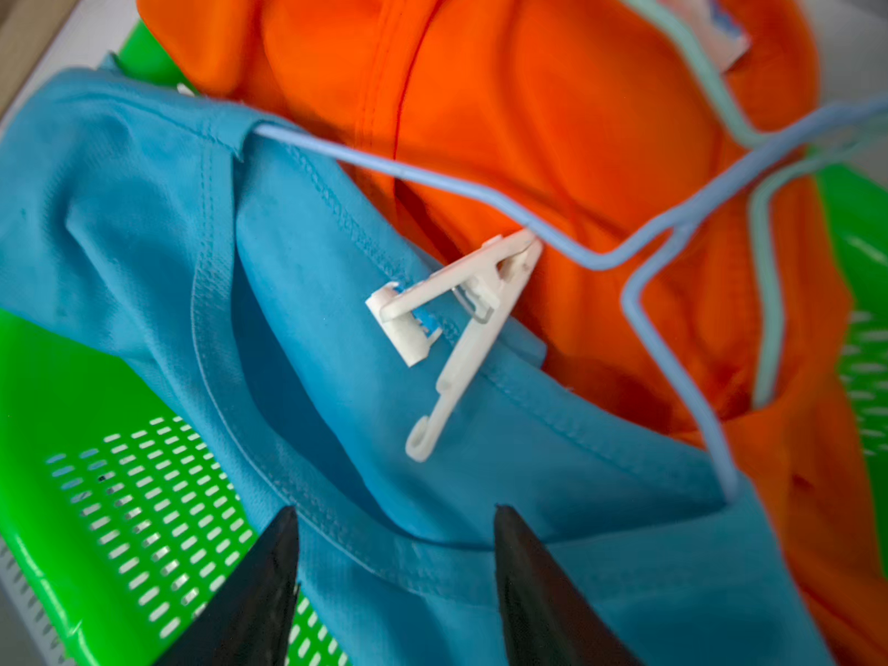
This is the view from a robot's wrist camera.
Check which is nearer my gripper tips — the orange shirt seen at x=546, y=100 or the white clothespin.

The white clothespin.

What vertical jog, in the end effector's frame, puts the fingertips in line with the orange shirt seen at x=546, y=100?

Up: 92 mm.

